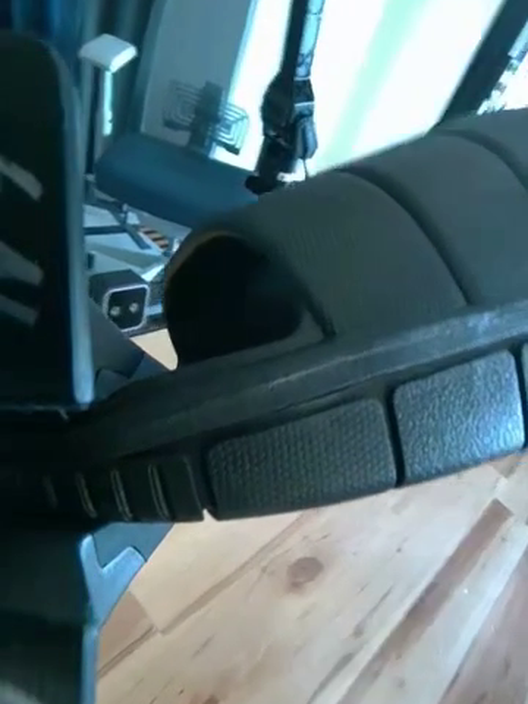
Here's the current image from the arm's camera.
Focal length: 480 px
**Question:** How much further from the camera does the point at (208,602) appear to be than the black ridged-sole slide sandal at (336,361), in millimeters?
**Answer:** 204

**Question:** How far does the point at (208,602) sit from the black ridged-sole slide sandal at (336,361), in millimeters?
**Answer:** 256

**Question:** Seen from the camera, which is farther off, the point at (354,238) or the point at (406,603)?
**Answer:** point at (406,603)

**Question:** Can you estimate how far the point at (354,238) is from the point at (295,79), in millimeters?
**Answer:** 759

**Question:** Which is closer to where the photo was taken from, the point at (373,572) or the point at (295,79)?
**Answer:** point at (373,572)

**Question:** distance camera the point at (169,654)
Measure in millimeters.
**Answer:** 240

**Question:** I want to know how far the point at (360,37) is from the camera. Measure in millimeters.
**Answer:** 2469

